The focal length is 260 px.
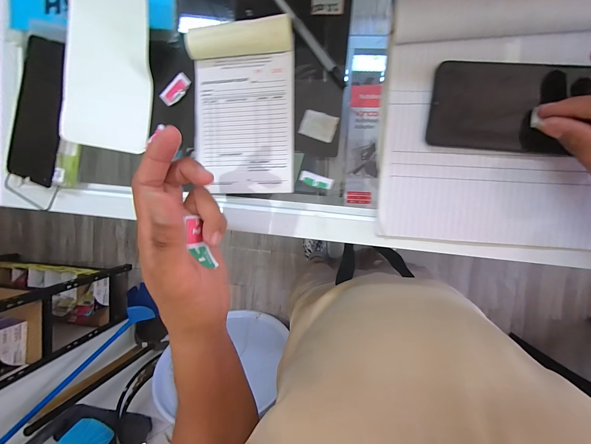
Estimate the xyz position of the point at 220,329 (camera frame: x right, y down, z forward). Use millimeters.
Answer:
(-69, 99, 238)

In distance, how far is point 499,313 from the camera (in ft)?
4.047

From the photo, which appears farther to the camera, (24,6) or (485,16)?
(24,6)

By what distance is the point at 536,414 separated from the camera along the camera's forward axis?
15.5cm

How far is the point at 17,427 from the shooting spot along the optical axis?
0.795m

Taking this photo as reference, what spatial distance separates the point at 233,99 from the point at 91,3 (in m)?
0.167

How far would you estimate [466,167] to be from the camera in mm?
252

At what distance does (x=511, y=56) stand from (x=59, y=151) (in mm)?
475

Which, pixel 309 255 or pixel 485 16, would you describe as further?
pixel 309 255

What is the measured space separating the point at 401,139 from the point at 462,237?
11.3 cm

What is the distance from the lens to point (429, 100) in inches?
9.78

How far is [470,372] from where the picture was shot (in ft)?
0.618

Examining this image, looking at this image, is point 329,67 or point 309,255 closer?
point 329,67

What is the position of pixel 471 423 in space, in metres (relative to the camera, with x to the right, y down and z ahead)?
(0.103, 0.118, 0.154)

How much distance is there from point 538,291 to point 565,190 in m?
1.369

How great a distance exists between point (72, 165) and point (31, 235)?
5.886 ft

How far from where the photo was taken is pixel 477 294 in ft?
4.104

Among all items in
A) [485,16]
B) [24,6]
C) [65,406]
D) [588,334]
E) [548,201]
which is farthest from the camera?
[588,334]

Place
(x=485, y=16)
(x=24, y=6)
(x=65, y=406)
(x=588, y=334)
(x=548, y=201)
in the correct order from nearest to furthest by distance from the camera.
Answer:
(x=485, y=16) < (x=548, y=201) < (x=24, y=6) < (x=65, y=406) < (x=588, y=334)

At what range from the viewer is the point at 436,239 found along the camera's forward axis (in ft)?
0.849

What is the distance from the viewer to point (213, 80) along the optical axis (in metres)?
0.276

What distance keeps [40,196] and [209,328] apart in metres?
0.291

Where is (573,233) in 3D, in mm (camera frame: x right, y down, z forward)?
(262, 11, 246)
